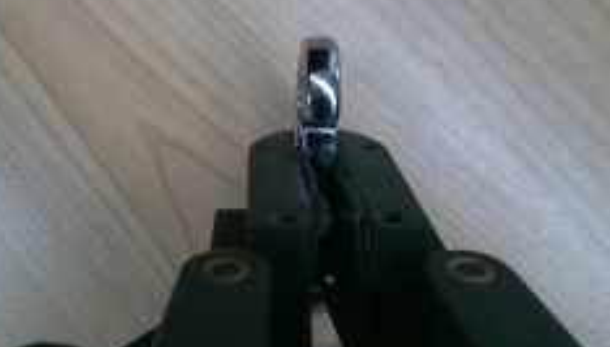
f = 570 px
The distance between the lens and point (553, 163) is 13 centimeters.
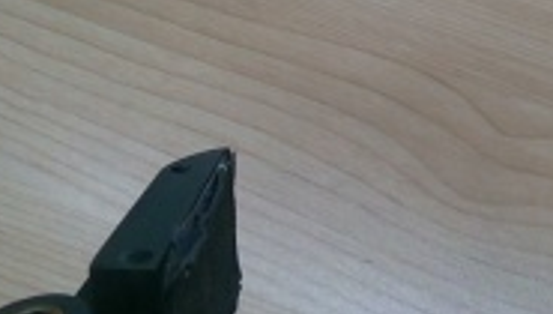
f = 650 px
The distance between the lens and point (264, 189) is 18 centimeters.
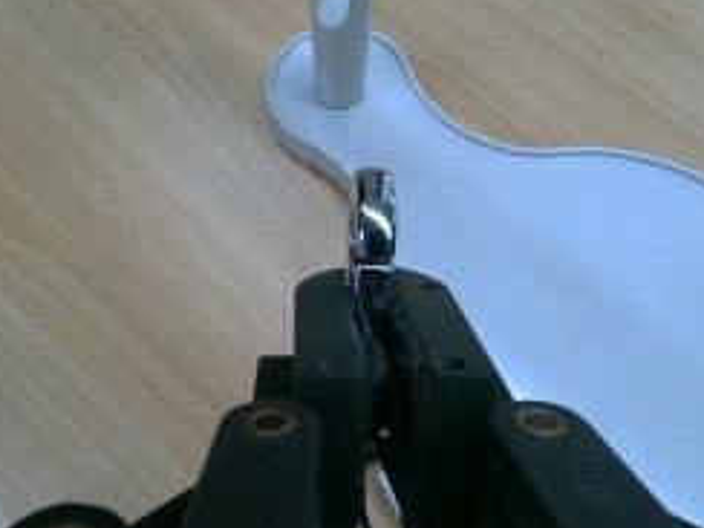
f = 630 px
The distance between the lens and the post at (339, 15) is 18 centimeters.
